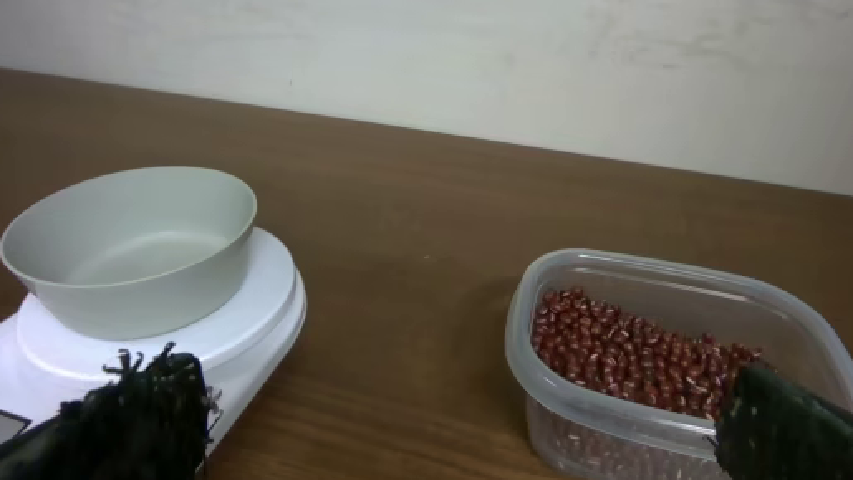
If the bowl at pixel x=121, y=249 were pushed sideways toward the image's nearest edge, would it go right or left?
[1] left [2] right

[1]

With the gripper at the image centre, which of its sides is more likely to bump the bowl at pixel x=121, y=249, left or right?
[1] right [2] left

[2]

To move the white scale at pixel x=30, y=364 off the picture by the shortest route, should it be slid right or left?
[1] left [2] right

[1]

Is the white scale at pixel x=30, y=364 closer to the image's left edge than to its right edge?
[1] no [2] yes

[2]

